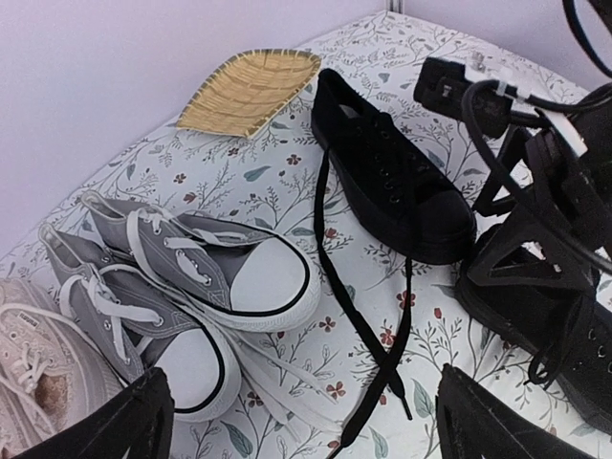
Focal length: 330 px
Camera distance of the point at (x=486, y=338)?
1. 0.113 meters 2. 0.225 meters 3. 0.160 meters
2
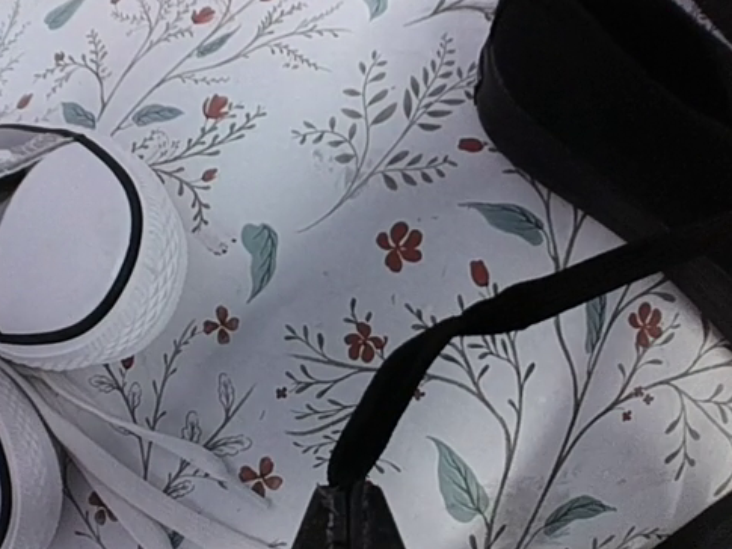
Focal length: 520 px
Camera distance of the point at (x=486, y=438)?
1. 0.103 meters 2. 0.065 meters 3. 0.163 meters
3
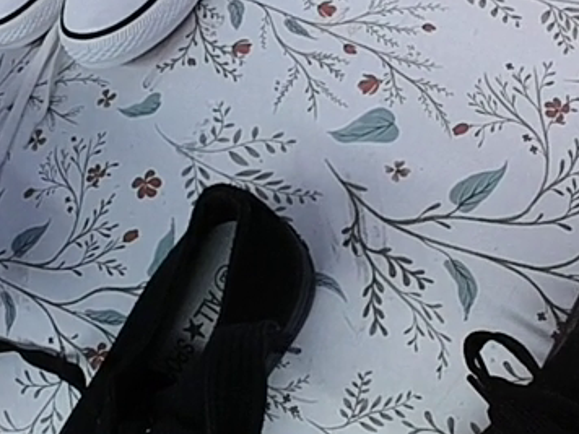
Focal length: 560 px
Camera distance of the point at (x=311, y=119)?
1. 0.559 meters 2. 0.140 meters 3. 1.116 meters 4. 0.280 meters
4
